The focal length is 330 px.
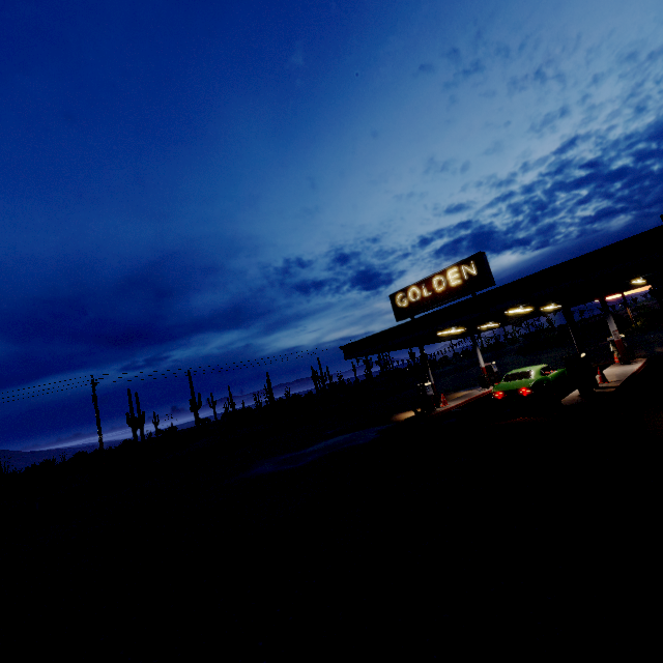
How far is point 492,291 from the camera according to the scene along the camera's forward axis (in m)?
12.1

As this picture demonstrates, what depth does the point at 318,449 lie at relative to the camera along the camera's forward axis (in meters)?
16.1

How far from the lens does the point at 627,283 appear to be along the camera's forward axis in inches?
688

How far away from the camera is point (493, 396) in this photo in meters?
14.5

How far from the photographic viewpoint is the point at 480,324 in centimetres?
2033

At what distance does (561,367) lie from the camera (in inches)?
984

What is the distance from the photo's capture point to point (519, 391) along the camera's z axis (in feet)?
45.0

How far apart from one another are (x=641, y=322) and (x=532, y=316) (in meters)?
22.8

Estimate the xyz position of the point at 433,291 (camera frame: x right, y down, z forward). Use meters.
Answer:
(5.02, -1.96, 16.30)

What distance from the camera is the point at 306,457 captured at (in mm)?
14914

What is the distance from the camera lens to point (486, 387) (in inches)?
862

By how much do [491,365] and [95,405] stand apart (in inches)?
1291

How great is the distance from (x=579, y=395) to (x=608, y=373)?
5343mm

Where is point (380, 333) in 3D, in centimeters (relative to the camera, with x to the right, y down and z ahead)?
(242, 8, 1630)

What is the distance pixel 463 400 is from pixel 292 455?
33.5 ft

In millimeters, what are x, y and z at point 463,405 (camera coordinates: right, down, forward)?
(7402, 4151, 18578)
